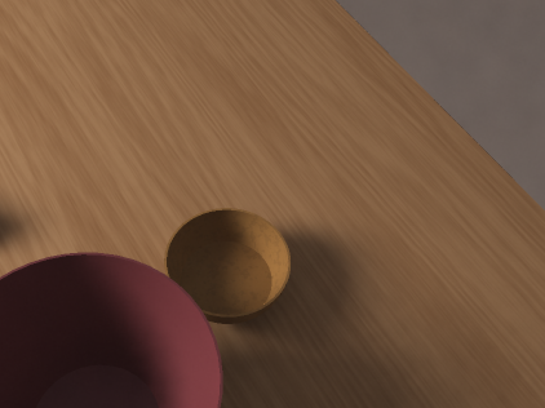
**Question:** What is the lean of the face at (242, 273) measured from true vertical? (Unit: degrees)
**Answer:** 90 deg

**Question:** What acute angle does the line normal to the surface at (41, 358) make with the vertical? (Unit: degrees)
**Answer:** 63 deg

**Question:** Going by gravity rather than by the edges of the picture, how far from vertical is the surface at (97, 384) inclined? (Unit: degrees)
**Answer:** 90 deg

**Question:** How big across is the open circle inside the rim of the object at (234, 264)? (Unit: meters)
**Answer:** 0.059 metres

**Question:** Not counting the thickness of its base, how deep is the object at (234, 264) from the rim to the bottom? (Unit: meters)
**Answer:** 0.020 metres

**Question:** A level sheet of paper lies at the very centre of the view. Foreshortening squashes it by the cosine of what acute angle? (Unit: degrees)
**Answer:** 36 deg

